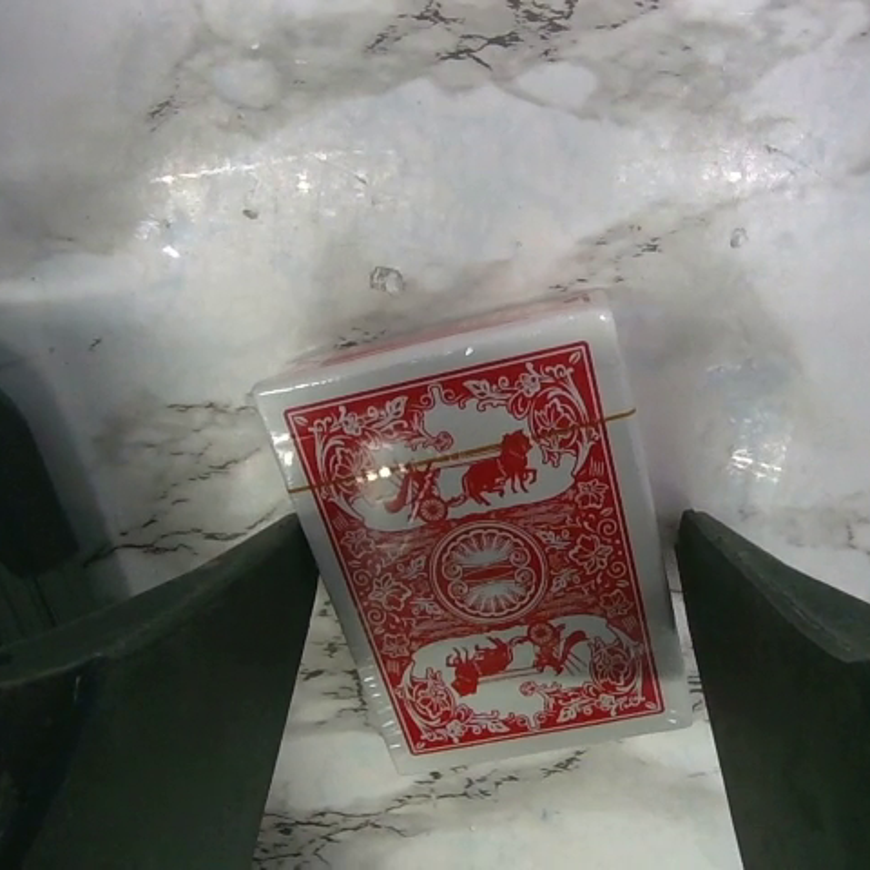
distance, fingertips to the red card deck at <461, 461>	30 mm
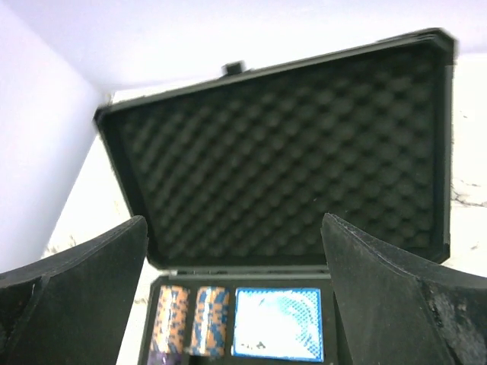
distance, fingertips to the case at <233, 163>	172 mm
